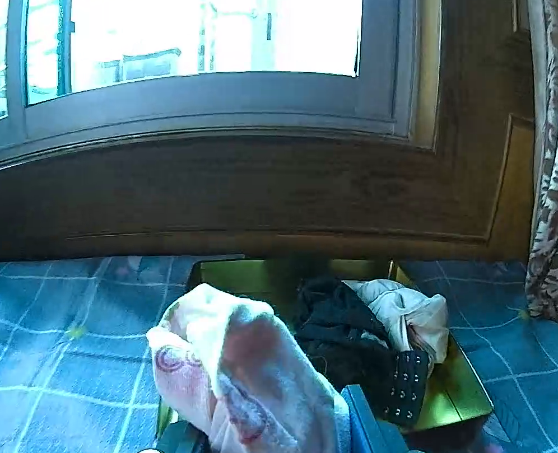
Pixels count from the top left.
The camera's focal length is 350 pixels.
<question>Tell me if the point at (38, 234) is beyond 100 centimeters from the camera. Yes or no?</question>
<answer>No</answer>
<question>Say the depth of the point at (401, 53). Round it.</question>
<answer>51 centimeters</answer>
<question>Guess how far the point at (386, 189) is from the lens. Round it.</question>
<answer>51 centimeters</answer>
<question>Of the two, the point at (140, 360) and the point at (264, 59), which is closest to the camera?</question>
<answer>The point at (140, 360)</answer>
